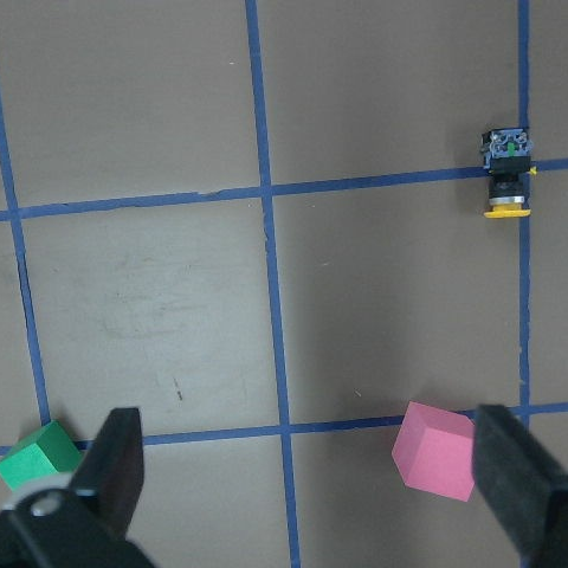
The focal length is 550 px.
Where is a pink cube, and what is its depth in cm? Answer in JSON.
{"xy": [432, 449], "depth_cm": 48.9}
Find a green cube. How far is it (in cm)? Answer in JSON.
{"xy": [46, 452], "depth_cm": 51.7}
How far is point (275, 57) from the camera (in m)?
0.492
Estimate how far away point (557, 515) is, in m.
0.104
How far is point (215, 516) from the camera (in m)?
0.575
